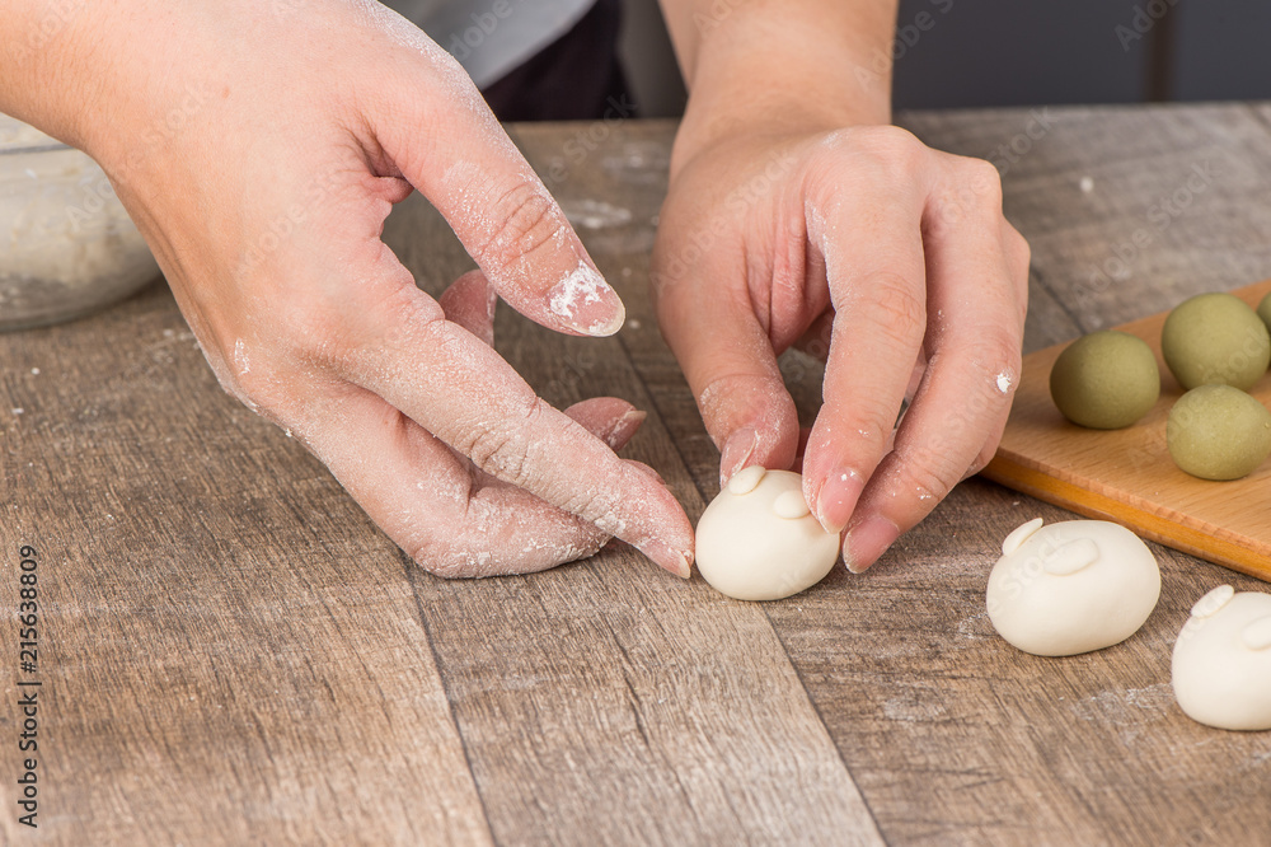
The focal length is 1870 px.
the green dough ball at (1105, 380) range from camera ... 0.489 meters
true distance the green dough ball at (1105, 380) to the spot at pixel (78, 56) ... 0.267 meters
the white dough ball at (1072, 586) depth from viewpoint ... 0.410 meters
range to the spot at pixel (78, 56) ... 0.424 meters
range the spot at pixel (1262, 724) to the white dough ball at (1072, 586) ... 0.048 meters
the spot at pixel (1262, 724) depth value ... 0.393 meters
